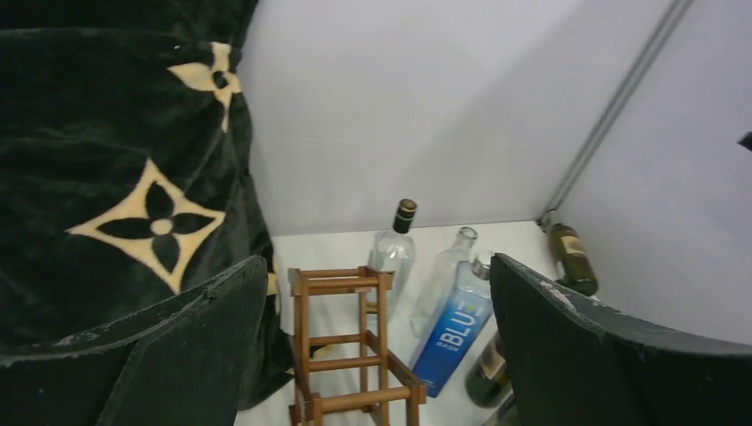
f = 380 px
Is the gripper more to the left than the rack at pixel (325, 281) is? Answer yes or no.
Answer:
No.
